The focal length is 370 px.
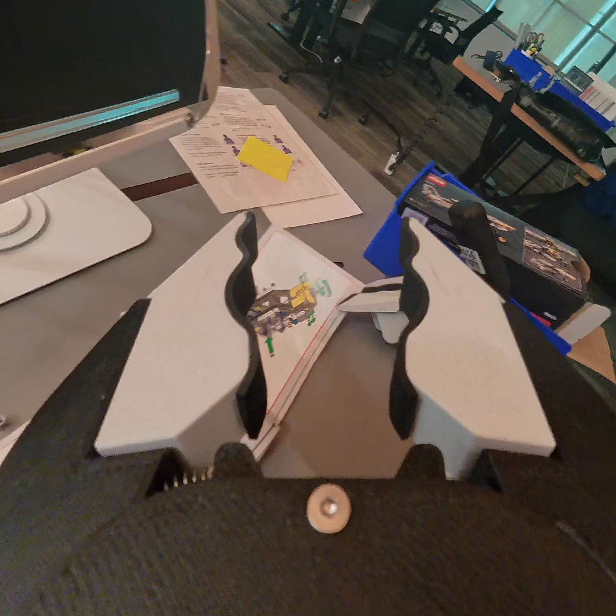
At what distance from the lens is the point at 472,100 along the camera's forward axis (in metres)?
1.52

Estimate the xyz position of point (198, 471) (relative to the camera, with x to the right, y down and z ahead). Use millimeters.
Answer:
(-19, 28, 72)

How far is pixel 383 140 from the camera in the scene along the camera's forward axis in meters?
2.44

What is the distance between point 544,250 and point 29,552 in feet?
1.91

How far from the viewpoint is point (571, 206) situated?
190.3 cm

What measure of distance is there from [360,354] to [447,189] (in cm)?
31.0

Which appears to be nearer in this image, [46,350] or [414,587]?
[414,587]

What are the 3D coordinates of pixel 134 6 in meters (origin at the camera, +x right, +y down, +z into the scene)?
(-0.108, -0.190, 0.215)

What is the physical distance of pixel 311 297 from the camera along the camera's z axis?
437mm

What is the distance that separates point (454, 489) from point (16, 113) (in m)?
0.25

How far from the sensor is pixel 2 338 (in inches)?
11.43

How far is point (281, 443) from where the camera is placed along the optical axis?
0.34 metres

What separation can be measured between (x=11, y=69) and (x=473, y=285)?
235 mm

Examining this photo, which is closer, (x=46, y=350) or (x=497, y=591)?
(x=497, y=591)

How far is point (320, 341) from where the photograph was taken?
407mm

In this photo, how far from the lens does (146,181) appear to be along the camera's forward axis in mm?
425

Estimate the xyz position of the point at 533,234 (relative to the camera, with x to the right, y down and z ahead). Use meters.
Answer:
(0.342, -0.113, 0.519)

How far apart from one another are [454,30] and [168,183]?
4898 mm

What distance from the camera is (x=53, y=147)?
212 mm

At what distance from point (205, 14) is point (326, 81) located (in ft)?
9.03

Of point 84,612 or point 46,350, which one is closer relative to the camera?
point 84,612
